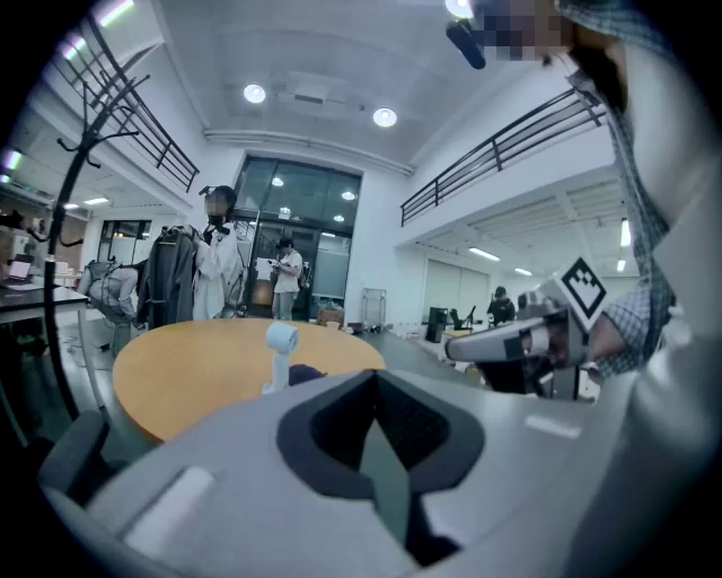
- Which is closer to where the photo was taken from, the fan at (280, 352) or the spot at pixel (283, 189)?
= fan at (280, 352)
